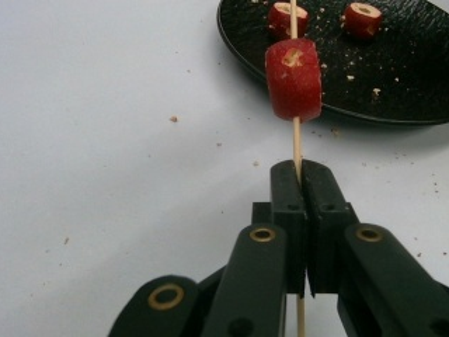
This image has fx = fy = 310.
1. Which way should the wrist camera pan, right or left, to bring the black slate plate at (x=424, y=61) to the middle of the image?
Right
2. If I pad the canvas so the red fruit chunk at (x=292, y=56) ends up centred, which side needs the extra padding, right or left?
Right
